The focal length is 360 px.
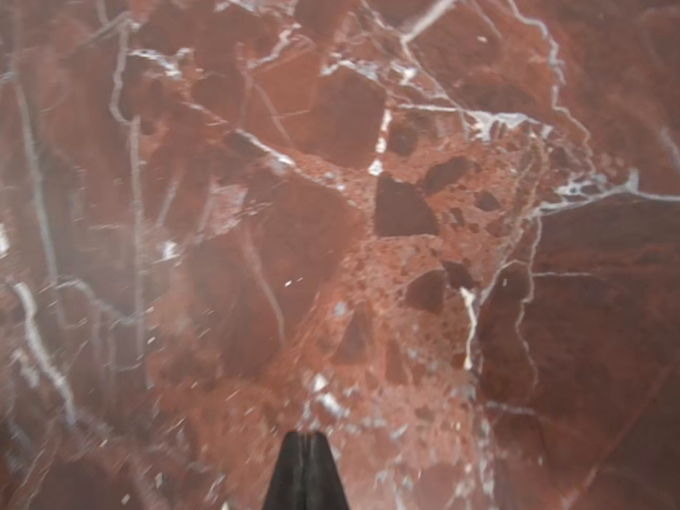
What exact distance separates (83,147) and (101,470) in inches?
7.57

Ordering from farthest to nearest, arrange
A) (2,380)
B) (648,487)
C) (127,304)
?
(2,380) > (127,304) > (648,487)

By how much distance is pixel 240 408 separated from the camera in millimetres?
168

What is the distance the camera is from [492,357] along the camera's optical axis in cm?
13.6

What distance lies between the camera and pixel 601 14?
0.137 m

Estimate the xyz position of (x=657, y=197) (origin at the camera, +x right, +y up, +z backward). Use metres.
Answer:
(0.100, 0.017, -0.126)

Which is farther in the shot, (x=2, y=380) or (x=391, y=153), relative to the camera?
(x=2, y=380)

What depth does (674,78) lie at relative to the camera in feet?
0.421

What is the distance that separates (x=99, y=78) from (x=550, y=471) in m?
0.321

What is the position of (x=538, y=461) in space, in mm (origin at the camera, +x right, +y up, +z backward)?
(64, -62, -128)

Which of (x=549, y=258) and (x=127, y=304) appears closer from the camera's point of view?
(x=549, y=258)

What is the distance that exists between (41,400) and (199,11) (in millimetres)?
251

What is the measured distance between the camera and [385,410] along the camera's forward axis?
0.478 ft

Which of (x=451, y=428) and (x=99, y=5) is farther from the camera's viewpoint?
(x=99, y=5)

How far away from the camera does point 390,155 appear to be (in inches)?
6.21

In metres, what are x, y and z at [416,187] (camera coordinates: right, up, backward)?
(0.030, 0.026, -0.152)

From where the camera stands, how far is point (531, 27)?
14.5cm

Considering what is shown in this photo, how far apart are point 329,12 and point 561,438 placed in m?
0.191

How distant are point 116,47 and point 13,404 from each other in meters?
0.241

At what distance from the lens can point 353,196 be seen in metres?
0.161

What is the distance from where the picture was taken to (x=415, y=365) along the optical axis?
14.4cm

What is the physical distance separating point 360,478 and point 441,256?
86 millimetres

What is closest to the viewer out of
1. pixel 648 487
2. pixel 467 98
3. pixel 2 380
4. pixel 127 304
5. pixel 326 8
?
pixel 648 487
